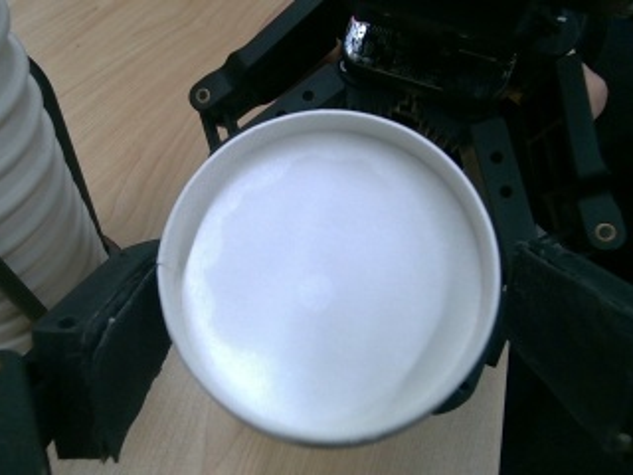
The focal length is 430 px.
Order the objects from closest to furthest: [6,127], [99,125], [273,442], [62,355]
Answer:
1. [62,355]
2. [6,127]
3. [273,442]
4. [99,125]

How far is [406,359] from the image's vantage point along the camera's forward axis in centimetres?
7.7

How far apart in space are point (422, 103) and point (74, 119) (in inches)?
11.17

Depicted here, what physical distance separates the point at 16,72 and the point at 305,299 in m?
0.108

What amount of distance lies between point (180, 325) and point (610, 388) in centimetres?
7.1

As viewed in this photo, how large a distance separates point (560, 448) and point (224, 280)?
8.99 inches

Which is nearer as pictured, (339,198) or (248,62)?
(339,198)

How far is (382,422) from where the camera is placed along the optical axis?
0.073 metres

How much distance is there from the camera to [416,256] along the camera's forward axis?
3.20 inches

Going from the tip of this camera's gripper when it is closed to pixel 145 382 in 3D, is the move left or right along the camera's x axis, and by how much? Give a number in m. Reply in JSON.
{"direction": "left", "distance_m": 0.036}

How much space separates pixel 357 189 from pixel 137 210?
0.730ft

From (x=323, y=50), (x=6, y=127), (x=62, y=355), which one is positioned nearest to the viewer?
(x=62, y=355)

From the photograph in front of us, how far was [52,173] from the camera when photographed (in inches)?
5.63

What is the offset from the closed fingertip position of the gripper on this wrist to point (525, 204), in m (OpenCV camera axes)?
(0.054, -0.016, 0.007)

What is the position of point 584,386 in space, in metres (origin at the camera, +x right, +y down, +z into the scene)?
(0.045, 0.025, 0.074)

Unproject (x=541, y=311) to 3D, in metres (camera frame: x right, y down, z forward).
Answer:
(0.043, 0.014, 0.084)

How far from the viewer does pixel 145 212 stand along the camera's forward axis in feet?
0.880

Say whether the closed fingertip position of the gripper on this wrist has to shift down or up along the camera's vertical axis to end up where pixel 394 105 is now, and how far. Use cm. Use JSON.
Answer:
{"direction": "up", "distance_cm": 4.6}

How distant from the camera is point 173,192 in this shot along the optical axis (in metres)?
0.280

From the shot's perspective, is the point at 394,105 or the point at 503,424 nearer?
the point at 394,105

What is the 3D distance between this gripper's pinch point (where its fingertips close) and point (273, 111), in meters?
0.051

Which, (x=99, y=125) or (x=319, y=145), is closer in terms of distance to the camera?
(x=319, y=145)

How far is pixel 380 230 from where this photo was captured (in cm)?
8.2

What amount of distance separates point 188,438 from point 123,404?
0.142m

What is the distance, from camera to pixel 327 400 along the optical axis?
0.075 m

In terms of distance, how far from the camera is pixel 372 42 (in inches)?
4.66

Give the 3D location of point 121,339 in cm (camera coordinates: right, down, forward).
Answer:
(-3.3, 1.7, 7.1)
